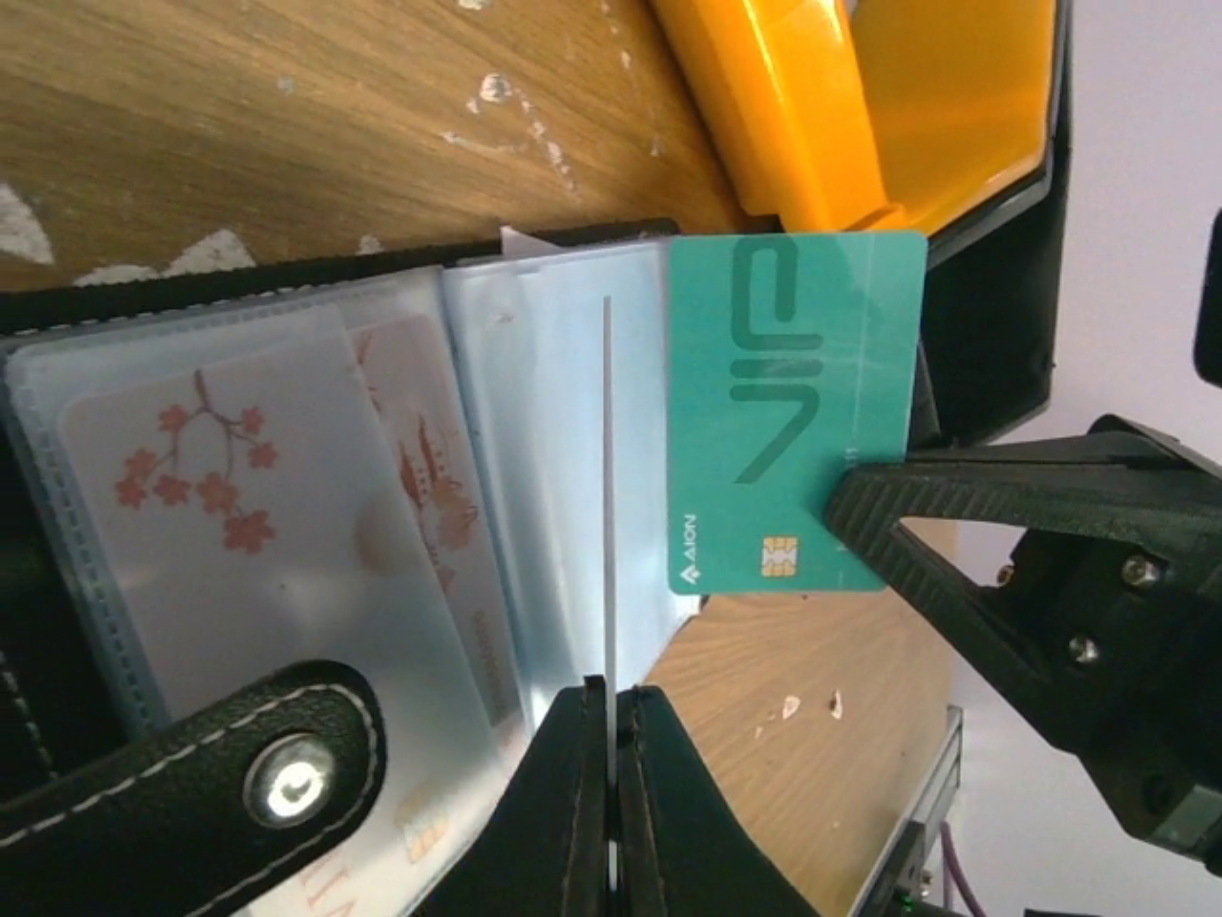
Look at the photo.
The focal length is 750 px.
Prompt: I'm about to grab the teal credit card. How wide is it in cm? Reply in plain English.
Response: I'd estimate 5.3 cm.

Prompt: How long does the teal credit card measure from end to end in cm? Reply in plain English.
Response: Estimated 8.4 cm.

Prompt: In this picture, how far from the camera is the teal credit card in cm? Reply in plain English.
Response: Its depth is about 16.2 cm.

